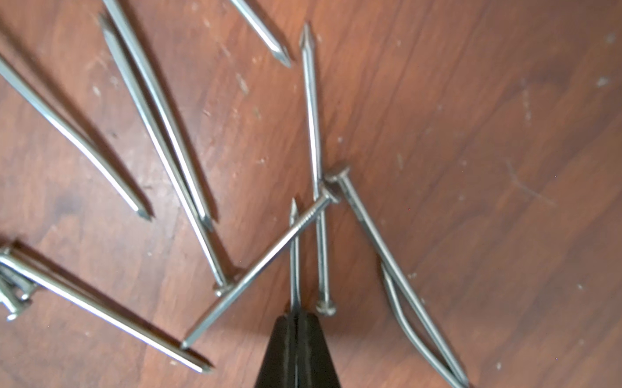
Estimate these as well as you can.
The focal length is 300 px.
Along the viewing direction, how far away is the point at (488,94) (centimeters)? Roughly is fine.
Roughly 7 centimeters
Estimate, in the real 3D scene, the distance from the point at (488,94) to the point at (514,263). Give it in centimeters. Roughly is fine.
Roughly 5 centimeters
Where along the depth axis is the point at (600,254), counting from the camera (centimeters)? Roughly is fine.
Roughly 9 centimeters
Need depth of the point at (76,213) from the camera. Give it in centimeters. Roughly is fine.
Roughly 8 centimeters
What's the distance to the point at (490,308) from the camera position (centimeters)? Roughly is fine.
Roughly 10 centimeters
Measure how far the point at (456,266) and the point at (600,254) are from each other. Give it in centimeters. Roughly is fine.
Roughly 4 centimeters
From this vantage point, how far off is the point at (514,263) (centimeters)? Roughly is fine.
Roughly 9 centimeters
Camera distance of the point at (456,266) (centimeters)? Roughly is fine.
Roughly 9 centimeters
